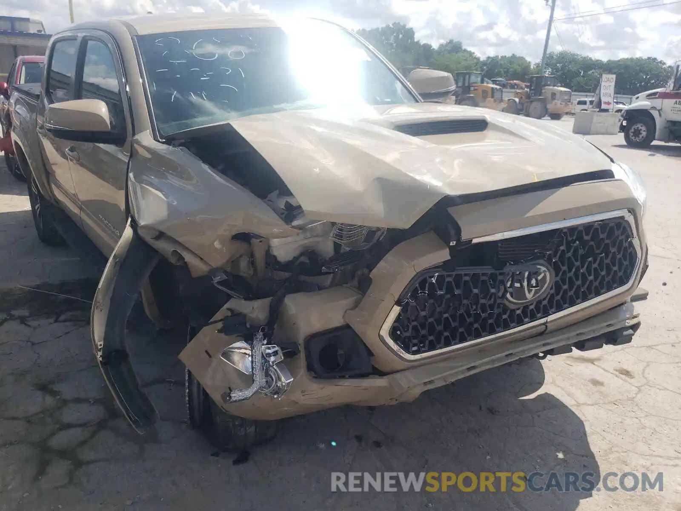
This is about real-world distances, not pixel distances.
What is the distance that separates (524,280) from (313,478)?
125cm

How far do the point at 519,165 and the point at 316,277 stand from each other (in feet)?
2.98

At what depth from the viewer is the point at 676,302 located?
4250 mm

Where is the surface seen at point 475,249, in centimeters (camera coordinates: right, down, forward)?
(53, -2, 212)

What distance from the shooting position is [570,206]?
2088 millimetres

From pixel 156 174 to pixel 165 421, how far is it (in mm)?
1270

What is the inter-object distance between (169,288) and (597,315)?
2024 millimetres

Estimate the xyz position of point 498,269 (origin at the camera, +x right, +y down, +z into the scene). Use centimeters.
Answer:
(61, 5, 208)

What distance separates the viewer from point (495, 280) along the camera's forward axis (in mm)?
2098

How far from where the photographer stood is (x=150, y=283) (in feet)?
8.97

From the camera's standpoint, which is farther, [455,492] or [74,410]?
[74,410]

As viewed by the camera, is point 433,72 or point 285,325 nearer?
point 285,325

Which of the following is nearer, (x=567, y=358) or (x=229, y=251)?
(x=229, y=251)

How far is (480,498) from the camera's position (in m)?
2.30

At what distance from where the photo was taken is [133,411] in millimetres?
2125

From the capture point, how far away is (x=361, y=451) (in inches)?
101

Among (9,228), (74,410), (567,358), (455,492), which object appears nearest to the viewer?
(455,492)

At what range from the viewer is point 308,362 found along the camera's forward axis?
1.97m

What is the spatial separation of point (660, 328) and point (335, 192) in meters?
3.11

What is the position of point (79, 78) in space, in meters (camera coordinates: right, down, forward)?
(-1.72, -1.17, 3.58)

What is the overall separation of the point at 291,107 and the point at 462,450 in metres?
1.94

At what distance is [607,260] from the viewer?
2.32 meters

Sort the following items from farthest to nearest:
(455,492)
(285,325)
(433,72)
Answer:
(433,72)
(455,492)
(285,325)
